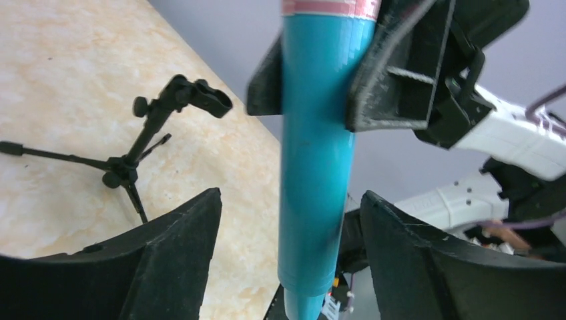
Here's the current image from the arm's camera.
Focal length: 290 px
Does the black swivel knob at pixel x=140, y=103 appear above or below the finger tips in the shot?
above
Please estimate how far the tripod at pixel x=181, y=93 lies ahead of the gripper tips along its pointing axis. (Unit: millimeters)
152 millimeters
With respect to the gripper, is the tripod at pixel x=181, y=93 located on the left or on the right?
left
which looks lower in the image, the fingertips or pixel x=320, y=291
pixel x=320, y=291
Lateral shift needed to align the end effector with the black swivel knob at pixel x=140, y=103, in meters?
left: 0.153 meters
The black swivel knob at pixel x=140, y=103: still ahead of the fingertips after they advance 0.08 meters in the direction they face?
yes
